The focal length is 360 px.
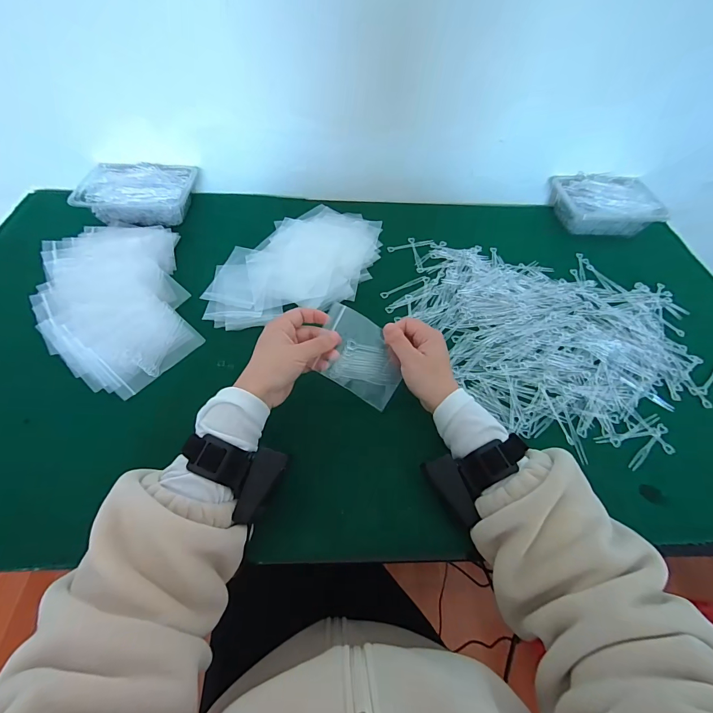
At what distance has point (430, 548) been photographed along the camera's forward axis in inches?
18.20

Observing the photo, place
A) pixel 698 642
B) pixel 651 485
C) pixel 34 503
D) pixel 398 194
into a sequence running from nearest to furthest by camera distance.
pixel 698 642
pixel 651 485
pixel 34 503
pixel 398 194

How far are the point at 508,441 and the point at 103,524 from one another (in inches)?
14.53

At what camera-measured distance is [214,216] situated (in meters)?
0.631

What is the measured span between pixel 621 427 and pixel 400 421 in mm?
274

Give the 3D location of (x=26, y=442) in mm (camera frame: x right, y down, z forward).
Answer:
(-510, 132, 552)

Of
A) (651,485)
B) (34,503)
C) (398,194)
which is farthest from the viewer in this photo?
(398,194)

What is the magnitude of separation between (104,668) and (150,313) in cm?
38.3

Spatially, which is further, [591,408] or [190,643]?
[591,408]

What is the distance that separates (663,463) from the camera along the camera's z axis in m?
0.419

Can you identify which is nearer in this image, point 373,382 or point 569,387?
point 373,382

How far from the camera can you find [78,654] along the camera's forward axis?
23.1 cm

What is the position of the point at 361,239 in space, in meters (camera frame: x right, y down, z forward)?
(0.009, -0.193, 0.588)

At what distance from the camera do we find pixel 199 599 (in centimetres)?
28.8

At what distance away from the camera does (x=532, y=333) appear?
51.4 centimetres

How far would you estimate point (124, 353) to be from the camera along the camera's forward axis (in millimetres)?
452

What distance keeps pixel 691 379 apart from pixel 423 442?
37.3cm

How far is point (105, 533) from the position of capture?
11.22 inches

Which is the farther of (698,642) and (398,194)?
(398,194)

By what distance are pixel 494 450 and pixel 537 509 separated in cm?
6.1

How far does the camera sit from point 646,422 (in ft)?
1.463

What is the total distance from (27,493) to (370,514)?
20.95 inches

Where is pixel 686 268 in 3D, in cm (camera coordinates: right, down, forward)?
(58.6, -15.6, 63.6)
